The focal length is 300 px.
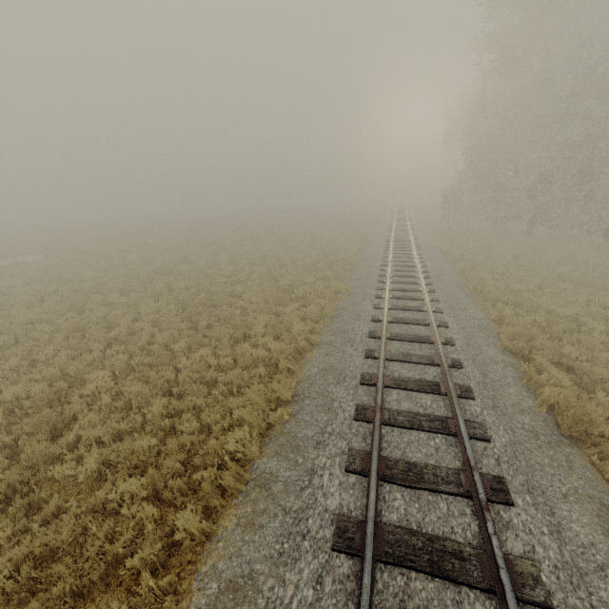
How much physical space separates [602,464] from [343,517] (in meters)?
5.07

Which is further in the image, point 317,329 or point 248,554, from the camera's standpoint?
point 317,329

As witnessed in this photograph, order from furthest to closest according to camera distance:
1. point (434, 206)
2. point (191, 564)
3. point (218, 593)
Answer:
point (434, 206) → point (191, 564) → point (218, 593)

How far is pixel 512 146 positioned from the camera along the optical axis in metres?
24.5

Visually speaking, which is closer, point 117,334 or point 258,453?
point 258,453

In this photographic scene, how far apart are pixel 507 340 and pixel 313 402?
6.64 meters

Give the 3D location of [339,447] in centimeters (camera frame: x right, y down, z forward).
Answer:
(64, 263, 560)

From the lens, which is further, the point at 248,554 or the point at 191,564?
the point at 191,564

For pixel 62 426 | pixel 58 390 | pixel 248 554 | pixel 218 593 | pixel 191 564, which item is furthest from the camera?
pixel 58 390

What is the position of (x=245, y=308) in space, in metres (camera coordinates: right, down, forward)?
(-2.66, 0.19, 13.61)

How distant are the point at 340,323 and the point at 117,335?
7925 millimetres

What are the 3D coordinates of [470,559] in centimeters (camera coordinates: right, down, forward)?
(209, 322, 383)

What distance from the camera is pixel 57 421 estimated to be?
695cm

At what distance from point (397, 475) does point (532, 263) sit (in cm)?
1888

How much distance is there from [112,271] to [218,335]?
46.7 ft

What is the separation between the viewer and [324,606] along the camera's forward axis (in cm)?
350

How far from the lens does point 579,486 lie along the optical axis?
4.92 m

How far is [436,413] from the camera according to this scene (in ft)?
20.8

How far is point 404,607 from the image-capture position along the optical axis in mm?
3471

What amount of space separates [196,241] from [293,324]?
21.8 m

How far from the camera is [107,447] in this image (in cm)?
632

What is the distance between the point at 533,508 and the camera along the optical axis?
4.48 metres

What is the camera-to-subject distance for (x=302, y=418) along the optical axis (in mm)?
6562
